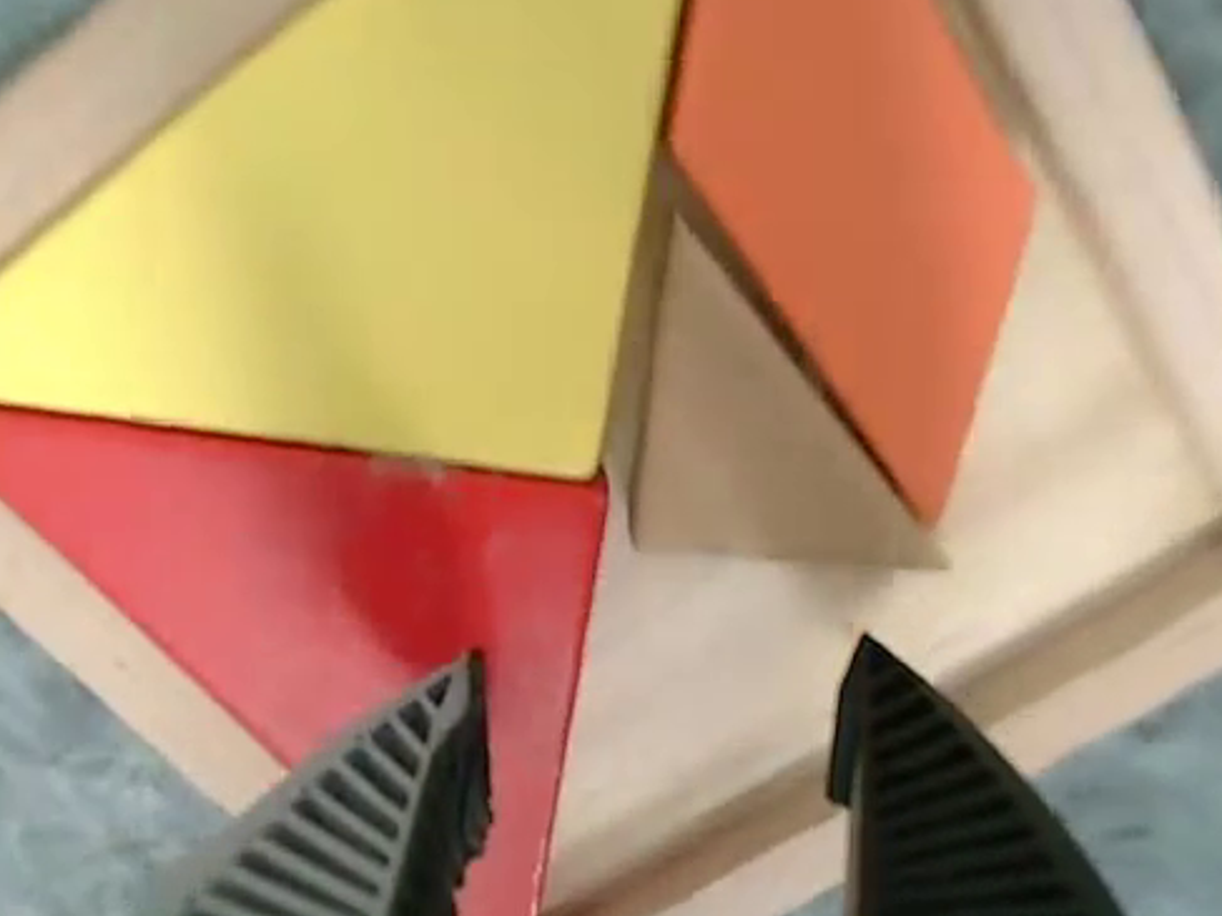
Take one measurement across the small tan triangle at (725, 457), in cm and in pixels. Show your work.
True span ≈ 2.4 cm
Edge pixels: (632, 530), (816, 387)
Span in the image = √((816 − 632)² + (530 − 387)²) = 233 px
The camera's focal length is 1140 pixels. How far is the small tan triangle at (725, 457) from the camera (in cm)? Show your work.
Distance from the camera = focal length × true span ÷ span in the image = 1140 × 2.4 ÷ 233 = 11.7 cm
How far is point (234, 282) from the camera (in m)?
0.103
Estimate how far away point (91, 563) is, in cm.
11.8
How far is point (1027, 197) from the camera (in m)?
0.100
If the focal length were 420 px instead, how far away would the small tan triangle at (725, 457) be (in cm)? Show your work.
Distance from the camera = focal length × true span ÷ span in the image = 420 × 2.4 ÷ 233 = 4.3 cm
